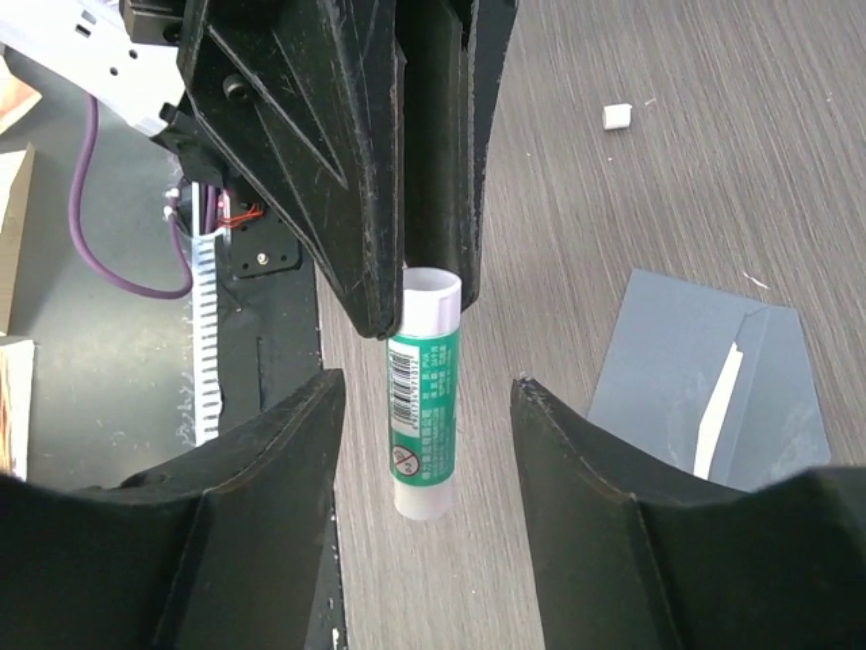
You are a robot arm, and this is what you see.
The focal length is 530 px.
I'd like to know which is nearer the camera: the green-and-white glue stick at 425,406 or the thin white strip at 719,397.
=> green-and-white glue stick
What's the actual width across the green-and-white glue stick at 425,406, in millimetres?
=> 18
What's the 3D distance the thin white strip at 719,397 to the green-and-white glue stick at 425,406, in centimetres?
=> 35
